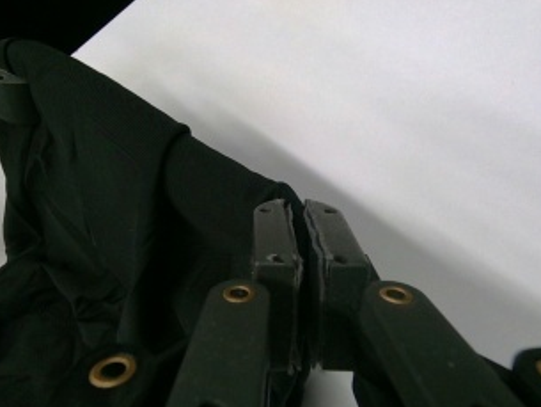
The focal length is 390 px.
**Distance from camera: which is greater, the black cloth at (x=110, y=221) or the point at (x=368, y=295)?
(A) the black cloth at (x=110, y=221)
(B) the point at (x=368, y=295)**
A

